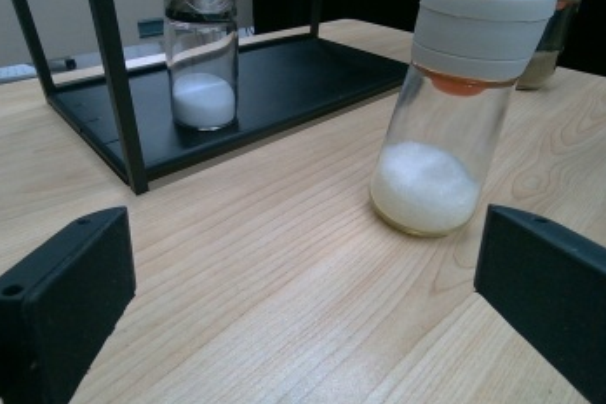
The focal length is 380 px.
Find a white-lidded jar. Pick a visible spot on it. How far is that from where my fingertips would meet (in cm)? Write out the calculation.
Where the fingertips would meet: pixel (297, 224), depth ≈ 11.4 cm
White-lidded jar: pixel (478, 30), depth ≈ 15.7 cm
Forward = object depth - fingertip depth = 15.7 - 11.4 = 4.3 cm
Right of the fingertips ≈ 8.0 cm
Down from the fingertips ≈ -7.8 cm
Straight-line distance = √(forward² + right² + down²) = √(4.3² + 8.0² + (-7.8)²) = 12.0 cm
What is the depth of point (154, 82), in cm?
40.8
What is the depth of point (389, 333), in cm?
17.8
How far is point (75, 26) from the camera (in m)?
1.424
